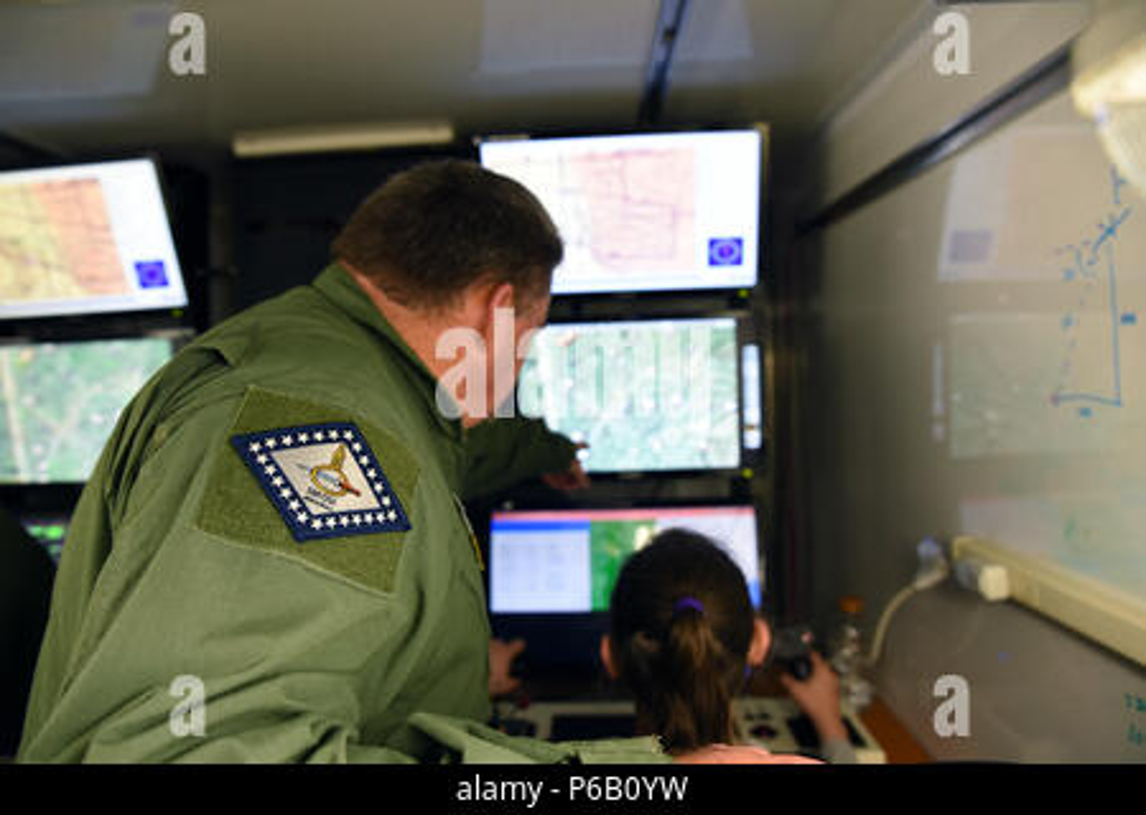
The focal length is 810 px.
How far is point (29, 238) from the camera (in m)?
1.46
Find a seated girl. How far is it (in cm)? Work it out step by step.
Pixel: (699, 648)
Endpoints: (622, 569), (854, 760)
Apparent span = √((854 - 622)² + (760 - 569)²) = 301 px
Physical span ≈ 34.9 cm
Distance = focal length · physical span / apparent span = 810 · 34.9 / 301 = 93.9 cm
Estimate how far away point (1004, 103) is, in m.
1.03
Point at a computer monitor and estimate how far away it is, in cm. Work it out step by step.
Pixel: (645, 207)
Endpoints: (482, 164), (757, 225)
Apparent span = √((757 - 482)² + (225 - 164)²) = 282 px
Physical span ≈ 47.6 cm
Distance = focal length · physical span / apparent span = 810 · 47.6 / 282 = 136.7 cm
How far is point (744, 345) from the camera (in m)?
1.45
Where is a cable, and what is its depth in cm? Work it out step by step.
Pixel: (920, 584)
Endpoints: (867, 663), (940, 546)
Apparent span = √((940 - 867)² + (663 - 546)²) = 138 px
Physical span ≈ 21.0 cm
Distance = focal length · physical span / apparent span = 810 · 21.0 / 138 = 123.3 cm
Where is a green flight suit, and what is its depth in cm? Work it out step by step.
Pixel: (266, 587)
Endpoints: (21, 760), (444, 418)
Apparent span = √((444 - 21)² + (760 - 418)²) = 544 px
Physical span ≈ 45.4 cm
Distance = focal length · physical span / apparent span = 810 · 45.4 / 544 = 67.6 cm
